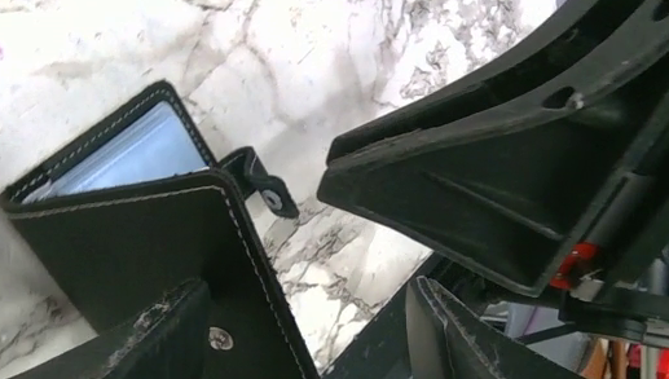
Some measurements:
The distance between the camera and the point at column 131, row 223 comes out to 14.3 centimeters.
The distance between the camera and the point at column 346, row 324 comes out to 31.2 centimeters.
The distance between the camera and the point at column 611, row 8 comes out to 17.6 centimeters.
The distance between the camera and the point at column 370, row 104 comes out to 32.2 centimeters.
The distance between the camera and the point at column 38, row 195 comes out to 17.3 centimeters.
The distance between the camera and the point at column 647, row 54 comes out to 13.9 centimeters.
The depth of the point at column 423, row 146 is 17.2 centimeters.
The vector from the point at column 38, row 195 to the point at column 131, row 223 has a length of 5.0 centimeters.
